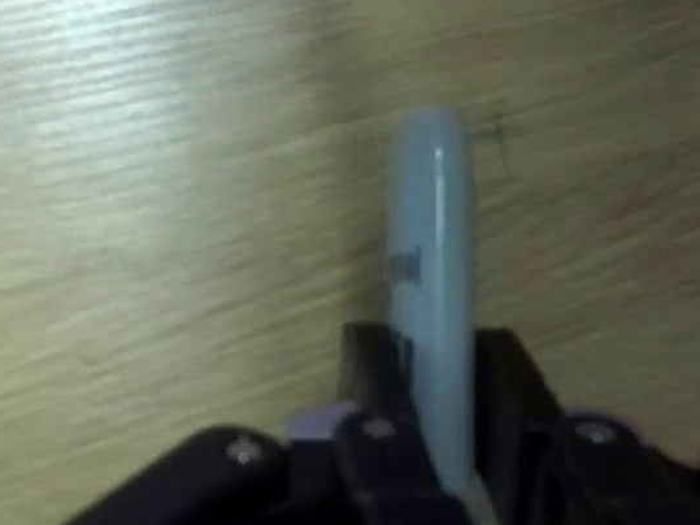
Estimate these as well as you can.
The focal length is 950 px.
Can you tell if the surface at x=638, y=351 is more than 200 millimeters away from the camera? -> Yes
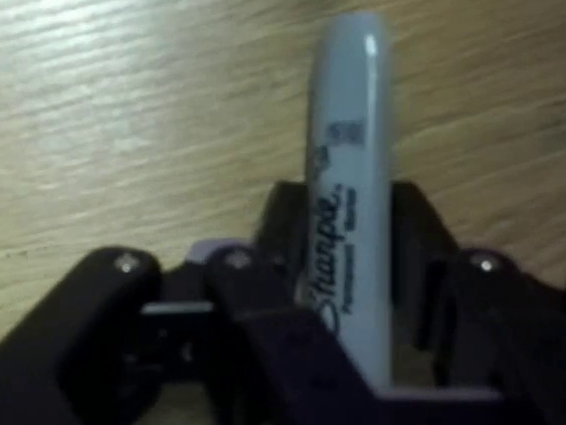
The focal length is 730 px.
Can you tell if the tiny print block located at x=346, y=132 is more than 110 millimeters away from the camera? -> Yes
